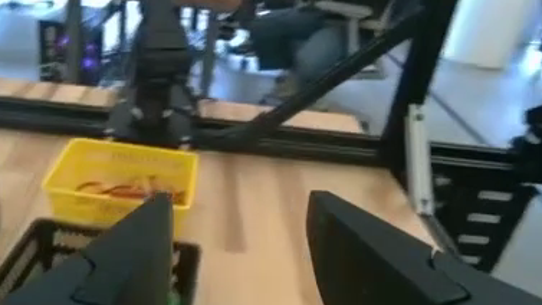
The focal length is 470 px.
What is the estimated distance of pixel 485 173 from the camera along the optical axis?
752 millimetres

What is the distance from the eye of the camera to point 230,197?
1.940 feet

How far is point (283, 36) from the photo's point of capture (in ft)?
7.886

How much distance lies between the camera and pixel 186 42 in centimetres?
62.1

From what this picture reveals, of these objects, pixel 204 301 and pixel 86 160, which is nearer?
pixel 204 301

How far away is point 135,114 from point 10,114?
7.68 inches

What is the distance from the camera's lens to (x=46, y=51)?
7.847 feet

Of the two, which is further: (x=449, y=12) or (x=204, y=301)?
(x=449, y=12)

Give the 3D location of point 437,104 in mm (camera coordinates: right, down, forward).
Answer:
(1174, -349, 3510)

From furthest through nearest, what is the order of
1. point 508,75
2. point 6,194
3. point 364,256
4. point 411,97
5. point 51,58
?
point 508,75 → point 51,58 → point 411,97 → point 6,194 → point 364,256

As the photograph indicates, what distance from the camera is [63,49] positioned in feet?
7.913

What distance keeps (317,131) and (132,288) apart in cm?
70.0

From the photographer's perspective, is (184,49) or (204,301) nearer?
(204,301)

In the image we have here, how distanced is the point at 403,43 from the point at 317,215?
58.5 cm

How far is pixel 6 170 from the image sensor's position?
0.547 metres

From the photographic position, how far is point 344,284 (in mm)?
90

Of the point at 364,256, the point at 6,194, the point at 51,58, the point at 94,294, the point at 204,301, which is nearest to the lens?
the point at 94,294

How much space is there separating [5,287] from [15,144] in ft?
1.036

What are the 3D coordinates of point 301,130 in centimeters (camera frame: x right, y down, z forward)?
(4.5, -3.6, 75.1)

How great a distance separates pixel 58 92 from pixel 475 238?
73.4 cm

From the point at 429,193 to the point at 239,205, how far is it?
259 mm

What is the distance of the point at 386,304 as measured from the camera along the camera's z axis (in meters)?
0.076

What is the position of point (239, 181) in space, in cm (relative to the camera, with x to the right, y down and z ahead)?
(-4.4, 3.9, 62.6)
